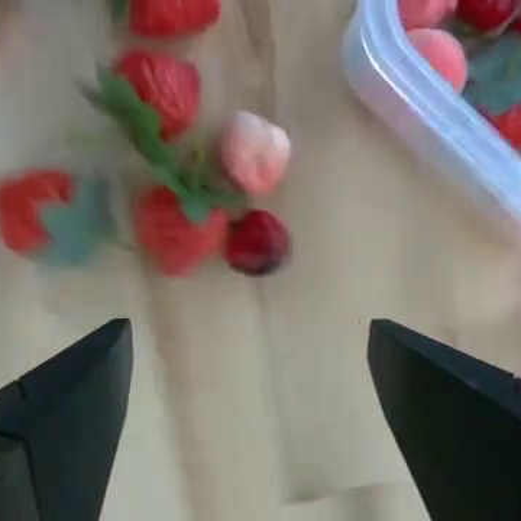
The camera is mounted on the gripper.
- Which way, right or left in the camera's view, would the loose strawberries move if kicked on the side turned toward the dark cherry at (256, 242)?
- left
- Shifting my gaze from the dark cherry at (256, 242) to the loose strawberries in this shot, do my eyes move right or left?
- left
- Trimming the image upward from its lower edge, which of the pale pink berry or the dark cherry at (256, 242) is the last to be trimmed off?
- the pale pink berry
